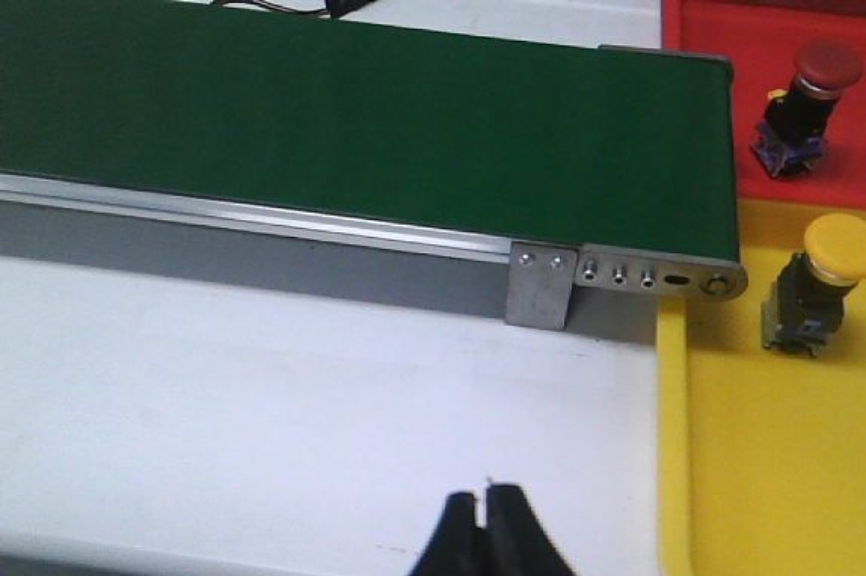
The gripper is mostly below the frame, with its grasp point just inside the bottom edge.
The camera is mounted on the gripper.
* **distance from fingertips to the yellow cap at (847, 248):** 11.6 inches
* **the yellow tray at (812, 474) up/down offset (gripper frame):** down 4.6 inches
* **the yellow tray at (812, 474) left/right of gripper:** right
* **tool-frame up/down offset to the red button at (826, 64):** up 2.8 inches
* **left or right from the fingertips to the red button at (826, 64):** right
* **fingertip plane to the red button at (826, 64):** 13.8 inches
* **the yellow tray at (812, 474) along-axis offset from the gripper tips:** 8.8 inches
